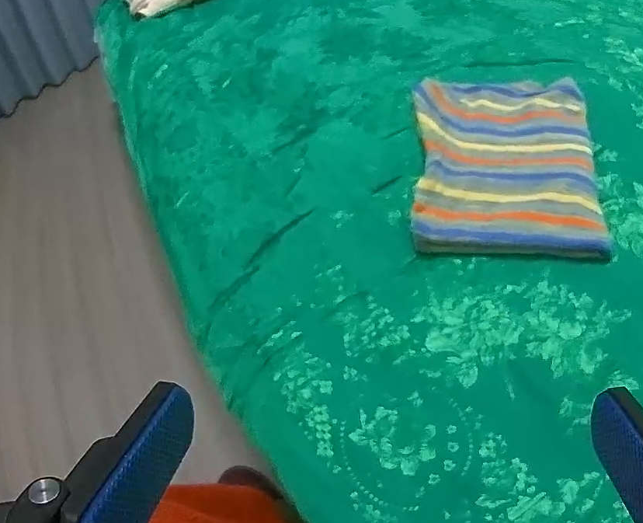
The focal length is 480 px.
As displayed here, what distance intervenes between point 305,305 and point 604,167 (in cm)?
34.8

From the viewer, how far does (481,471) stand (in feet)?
0.976

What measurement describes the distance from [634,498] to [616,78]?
0.642 m

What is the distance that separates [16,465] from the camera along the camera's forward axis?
2.915ft

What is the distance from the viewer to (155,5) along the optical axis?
2.935 feet

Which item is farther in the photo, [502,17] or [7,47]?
[7,47]

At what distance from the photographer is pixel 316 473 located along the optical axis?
329 mm

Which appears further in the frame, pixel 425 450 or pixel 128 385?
pixel 128 385

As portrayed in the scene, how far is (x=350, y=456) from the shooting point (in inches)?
12.90

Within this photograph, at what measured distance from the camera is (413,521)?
28.8 centimetres

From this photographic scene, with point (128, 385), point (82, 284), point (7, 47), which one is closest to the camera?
point (128, 385)

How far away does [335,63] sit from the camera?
65.1 centimetres

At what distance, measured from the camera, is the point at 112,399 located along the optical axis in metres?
0.960

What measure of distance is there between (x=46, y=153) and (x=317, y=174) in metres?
1.589

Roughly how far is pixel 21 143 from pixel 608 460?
221.7 centimetres

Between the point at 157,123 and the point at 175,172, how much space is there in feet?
0.427

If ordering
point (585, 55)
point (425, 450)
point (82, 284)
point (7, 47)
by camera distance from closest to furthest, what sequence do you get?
point (425, 450) → point (585, 55) → point (82, 284) → point (7, 47)

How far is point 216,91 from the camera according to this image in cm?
65.2

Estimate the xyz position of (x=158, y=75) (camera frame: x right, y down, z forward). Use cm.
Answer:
(-27.2, -29.6, 70.8)

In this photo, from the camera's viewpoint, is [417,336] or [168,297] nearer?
[417,336]

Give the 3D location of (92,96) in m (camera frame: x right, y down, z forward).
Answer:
(-1.012, -0.690, 1.816)

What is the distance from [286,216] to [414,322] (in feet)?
0.570

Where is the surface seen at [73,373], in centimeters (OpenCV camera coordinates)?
(-60.0, 26.4, 101.6)
